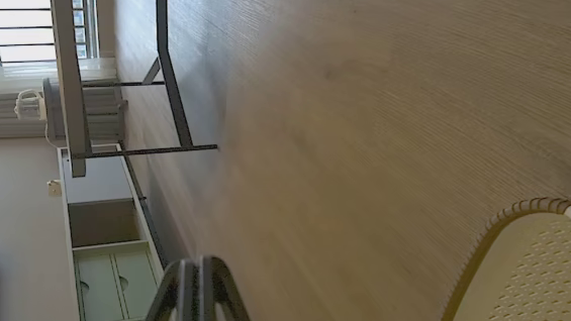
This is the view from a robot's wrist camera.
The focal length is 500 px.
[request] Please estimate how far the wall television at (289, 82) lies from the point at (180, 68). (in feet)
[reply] not visible
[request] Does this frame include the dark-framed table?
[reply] yes
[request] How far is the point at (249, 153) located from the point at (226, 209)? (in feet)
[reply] 0.9
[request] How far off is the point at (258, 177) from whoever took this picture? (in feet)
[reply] 4.2
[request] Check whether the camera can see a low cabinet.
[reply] yes
